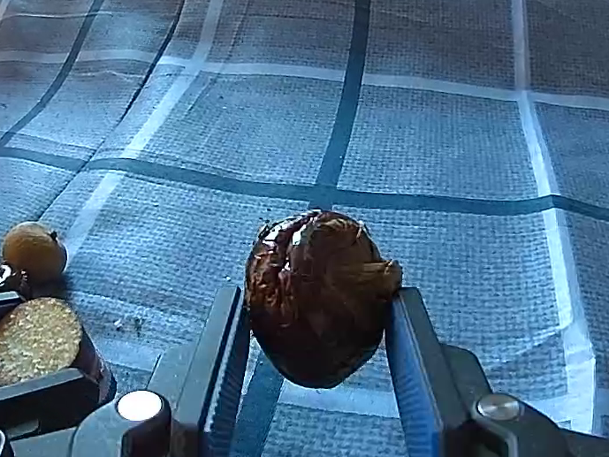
Would the small tan round fruit @ [34, 248] need a longer hook than the wrinkled dark fruit @ [318, 285] to pull it in to the camera?
yes
Would moving the wrinkled dark fruit @ [318, 285] a bit to the left, as the camera sees it, bring it sideways closer to the small tan round fruit @ [34, 248]?
yes
If the wrinkled dark fruit @ [318, 285] gets picked up only if it is not farther from the camera than the small tan round fruit @ [34, 248], does the wrinkled dark fruit @ [318, 285] get picked up?
yes
Were this image turned on its side clockwise, would the small tan round fruit @ [34, 248] be shown below or above the wrinkled dark fruit @ [318, 285]?
above
